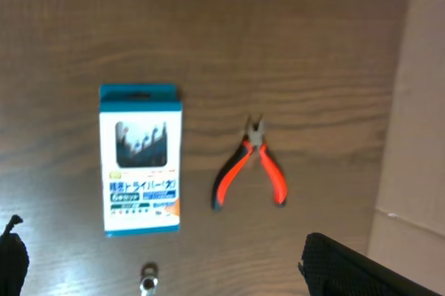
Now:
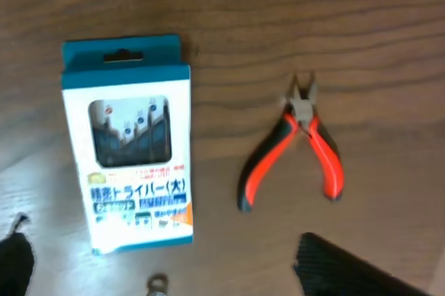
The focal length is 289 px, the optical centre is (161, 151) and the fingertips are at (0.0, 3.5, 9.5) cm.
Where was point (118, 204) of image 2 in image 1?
[128, 195]
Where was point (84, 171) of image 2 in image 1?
[107, 169]
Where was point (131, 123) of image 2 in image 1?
[140, 140]
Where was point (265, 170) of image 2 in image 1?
[231, 179]
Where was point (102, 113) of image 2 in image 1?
[121, 131]
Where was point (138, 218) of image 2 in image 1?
[140, 207]
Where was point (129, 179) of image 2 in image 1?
[137, 177]
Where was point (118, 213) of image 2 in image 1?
[127, 202]
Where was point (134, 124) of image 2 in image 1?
[142, 140]
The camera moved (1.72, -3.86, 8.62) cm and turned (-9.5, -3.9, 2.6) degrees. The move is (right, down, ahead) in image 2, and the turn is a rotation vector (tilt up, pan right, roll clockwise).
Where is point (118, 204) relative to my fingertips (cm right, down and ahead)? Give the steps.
In image 1: (128, 195)
Lens distortion: small
Without the rotation = (128, 195) rotated by (9.5, 3.9, -2.6) degrees = (149, 148)
Disparity in y = 148 - 204 = -56 px
Pixels from centre = 148 - 151 = -3 px
Depth = (focal length × move down - pixels from centre × move ahead) / disparity = (289 × (-3.86) - (-3) × 8.62) / (-56) = (-1115.54 - (-25.86)) / (-56) = -1089.68 / (-56) = 19.5 cm
Right of the camera = (x - centre x) × depth / focal length = (118 - 161) × 19.5 / 289 = -2.9 cm
Down from the camera = (y - centre y) × depth / focal length = (204 - 151) × 19.5 / 289 = 3.6 cm
From the fingertips = (right, down, depth) - fingertips = (-2.9, 3.6, 19.5) - (0.0, 3.5, 9.5) = (-2.9, 0.1, 10.0) cm
Between the fingers? no
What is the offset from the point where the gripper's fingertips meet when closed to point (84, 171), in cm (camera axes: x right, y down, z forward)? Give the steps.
In image 1: (107, 169)
Lens distortion: small
Without the rotation = (107, 169) rotated by (9.5, 3.9, -2.6) degrees = (127, 123)
Disparity in y = 123 - 171 = -48 px
Pixels from centre = 123 - 151 = -28 px
Depth = (focal length × move down - pixels from centre × move ahead) / disparity = (289 × (-3.86) - (-28) × 8.62) / (-48) = (-1115.54 - (-241.36)) / (-48) = -874.18 / (-48) = 18.2 cm
Right of the camera = (x - centre x) × depth / focal length = (84 - 161) × 18.2 / 289 = -4.8 cm
Down from the camera = (y - centre y) × depth / focal length = (171 - 151) × 18.2 / 289 = 1.3 cm
From the fingertips = (right, down, depth) - fingertips = (-4.8, 1.3, 18.2) - (0.0, 3.5, 9.5) = (-4.8, -2.2, 8.7) cm
Between the fingers? no
